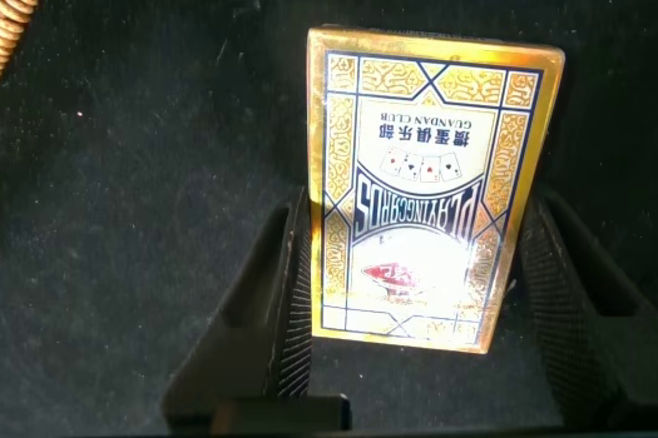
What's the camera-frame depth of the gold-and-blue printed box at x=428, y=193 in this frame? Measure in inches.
about 4.4 in
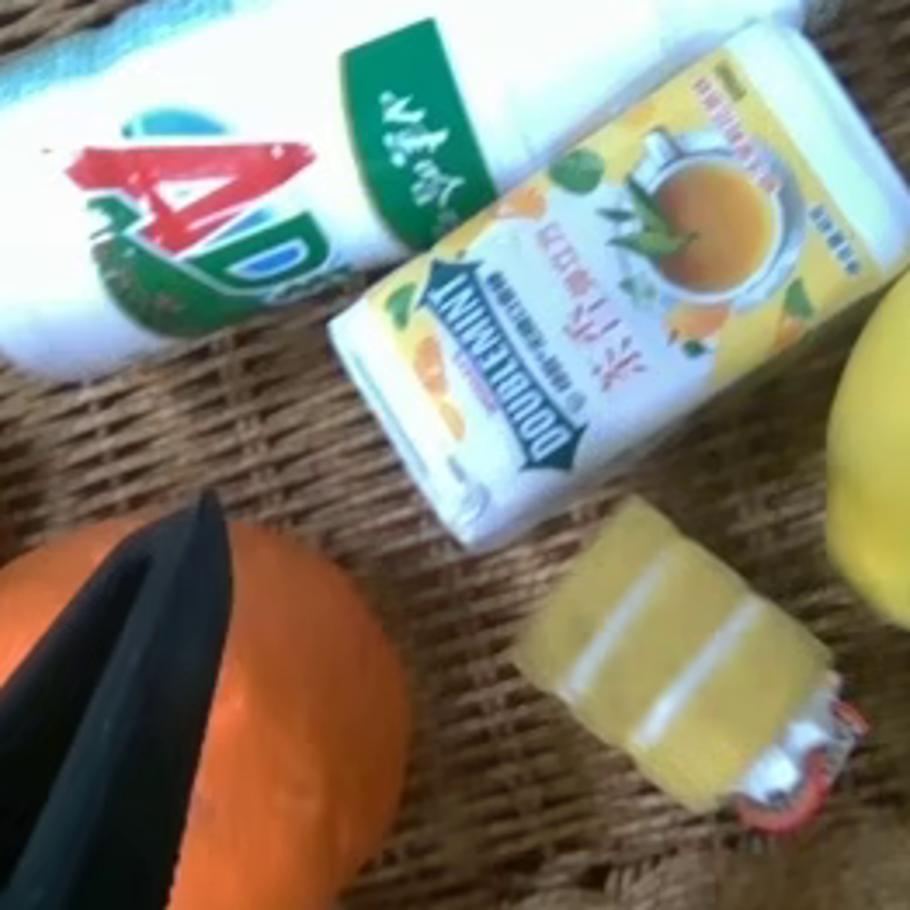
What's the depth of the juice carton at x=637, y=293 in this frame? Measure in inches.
about 6.3 in
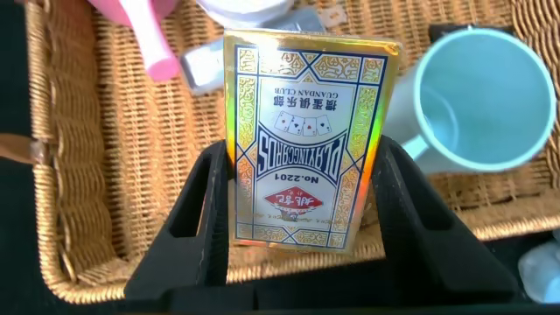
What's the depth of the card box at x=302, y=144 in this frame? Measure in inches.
about 4.2 in
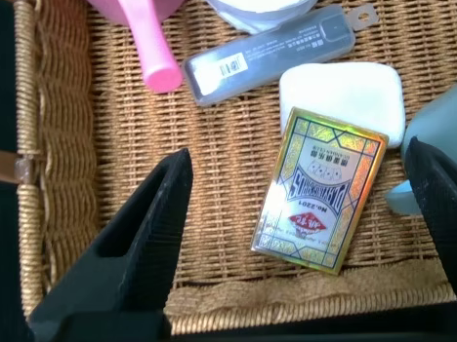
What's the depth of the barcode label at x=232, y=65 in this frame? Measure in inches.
about 9.0 in
